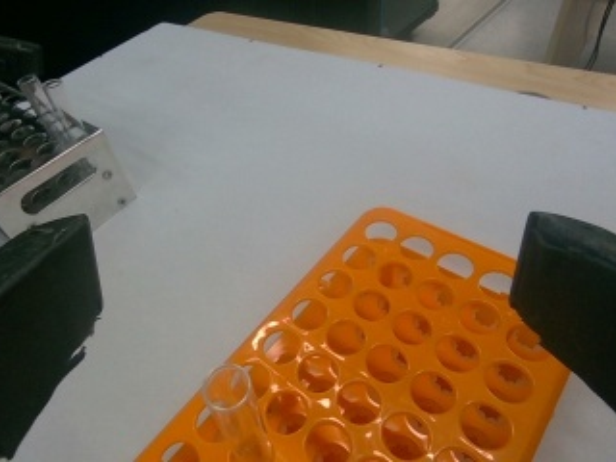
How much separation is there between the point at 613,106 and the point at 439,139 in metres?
0.178

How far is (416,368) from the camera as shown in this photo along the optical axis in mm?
190

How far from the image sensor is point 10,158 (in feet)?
0.990

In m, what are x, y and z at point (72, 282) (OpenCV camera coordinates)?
(-0.044, 0.010, 0.074)

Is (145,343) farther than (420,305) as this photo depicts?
Yes

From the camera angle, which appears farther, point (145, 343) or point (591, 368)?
point (145, 343)

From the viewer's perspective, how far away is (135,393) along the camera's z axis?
245 millimetres

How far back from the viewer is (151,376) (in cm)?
25.1

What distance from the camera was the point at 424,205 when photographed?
32.6 cm

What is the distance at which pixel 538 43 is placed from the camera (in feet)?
6.041

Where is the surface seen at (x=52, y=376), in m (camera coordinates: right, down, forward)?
(-0.044, 0.025, 0.068)

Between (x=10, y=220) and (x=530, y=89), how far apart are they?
49.3cm

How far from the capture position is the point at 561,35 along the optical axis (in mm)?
1421

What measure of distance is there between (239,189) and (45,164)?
0.151m

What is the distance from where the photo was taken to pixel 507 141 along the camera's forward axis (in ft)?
1.200

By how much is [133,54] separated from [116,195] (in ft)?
1.101

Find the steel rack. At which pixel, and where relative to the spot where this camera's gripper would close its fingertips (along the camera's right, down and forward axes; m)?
[49, 189], offset (-0.197, -0.038, 0.189)

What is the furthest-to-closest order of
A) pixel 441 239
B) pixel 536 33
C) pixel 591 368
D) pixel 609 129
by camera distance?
pixel 536 33
pixel 609 129
pixel 441 239
pixel 591 368
